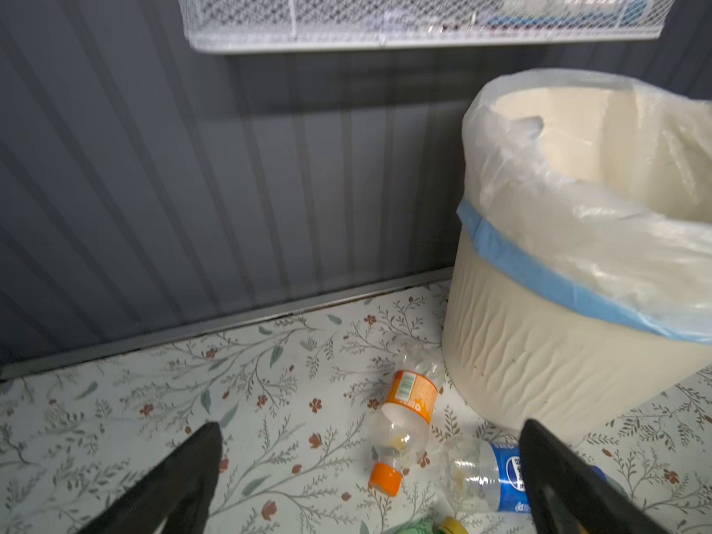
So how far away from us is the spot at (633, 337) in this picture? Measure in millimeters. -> roughly 190mm
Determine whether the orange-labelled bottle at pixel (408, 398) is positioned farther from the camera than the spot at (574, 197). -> yes
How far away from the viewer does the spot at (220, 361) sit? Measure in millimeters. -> roughly 436mm
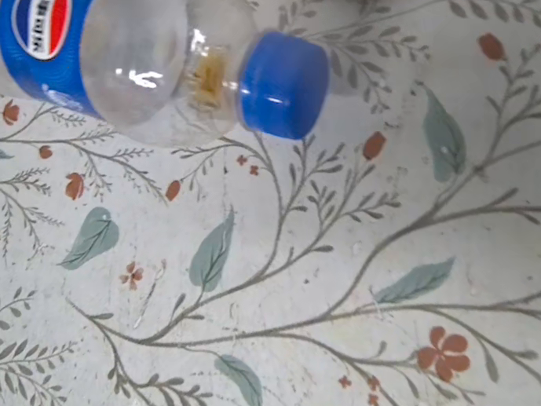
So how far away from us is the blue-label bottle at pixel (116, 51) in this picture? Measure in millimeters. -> roughly 165mm
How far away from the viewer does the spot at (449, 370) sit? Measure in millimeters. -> roughly 174mm
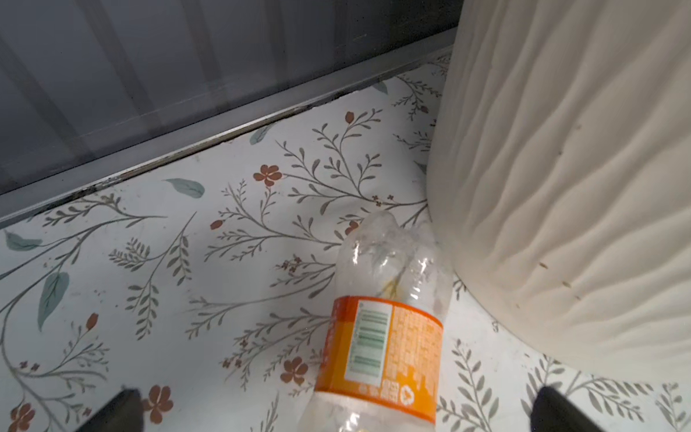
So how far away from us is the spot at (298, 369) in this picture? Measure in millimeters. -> roughly 227mm
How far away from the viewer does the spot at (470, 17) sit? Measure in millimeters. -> roughly 162mm
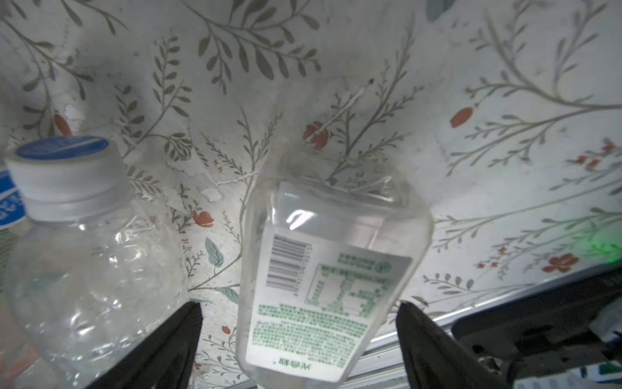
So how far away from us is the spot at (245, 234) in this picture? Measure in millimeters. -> roughly 132mm
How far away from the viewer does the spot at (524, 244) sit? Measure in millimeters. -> roughly 116mm
